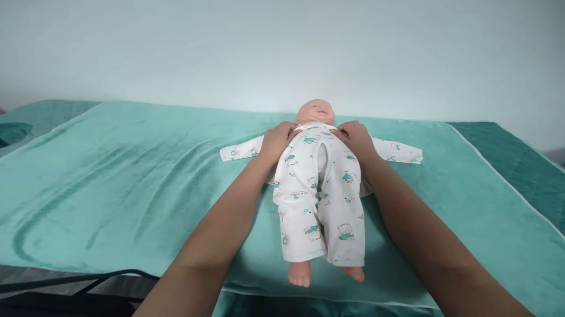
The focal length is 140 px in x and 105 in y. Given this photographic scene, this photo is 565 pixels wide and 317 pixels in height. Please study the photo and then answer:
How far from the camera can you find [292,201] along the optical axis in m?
0.232

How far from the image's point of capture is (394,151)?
1.151 ft

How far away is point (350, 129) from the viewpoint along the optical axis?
30.3 centimetres

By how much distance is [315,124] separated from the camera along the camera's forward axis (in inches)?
12.92

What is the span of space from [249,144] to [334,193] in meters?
0.257

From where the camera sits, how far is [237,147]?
1.217ft

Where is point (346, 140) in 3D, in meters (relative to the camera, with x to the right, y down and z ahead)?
(0.142, -0.052, 0.297)

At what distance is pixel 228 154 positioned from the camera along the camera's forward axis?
37.4cm

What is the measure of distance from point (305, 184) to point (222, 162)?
0.839ft

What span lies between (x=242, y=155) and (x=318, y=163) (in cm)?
20.9

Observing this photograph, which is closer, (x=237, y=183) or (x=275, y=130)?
(x=237, y=183)

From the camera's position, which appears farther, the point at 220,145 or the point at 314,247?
the point at 220,145

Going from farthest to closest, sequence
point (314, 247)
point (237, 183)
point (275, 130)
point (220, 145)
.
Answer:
point (220, 145) → point (275, 130) → point (237, 183) → point (314, 247)

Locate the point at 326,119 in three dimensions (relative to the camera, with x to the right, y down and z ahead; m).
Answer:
(0.115, -0.133, 0.350)

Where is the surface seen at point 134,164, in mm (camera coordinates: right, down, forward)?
(-401, 23, 406)

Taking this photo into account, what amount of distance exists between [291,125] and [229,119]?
289mm

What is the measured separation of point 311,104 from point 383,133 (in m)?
0.274

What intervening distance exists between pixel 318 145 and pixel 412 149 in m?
0.304

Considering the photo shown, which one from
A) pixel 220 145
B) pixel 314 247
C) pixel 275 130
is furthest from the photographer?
pixel 220 145

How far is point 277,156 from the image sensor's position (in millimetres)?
293

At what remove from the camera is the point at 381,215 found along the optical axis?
0.862 ft

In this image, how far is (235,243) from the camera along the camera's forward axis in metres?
0.237
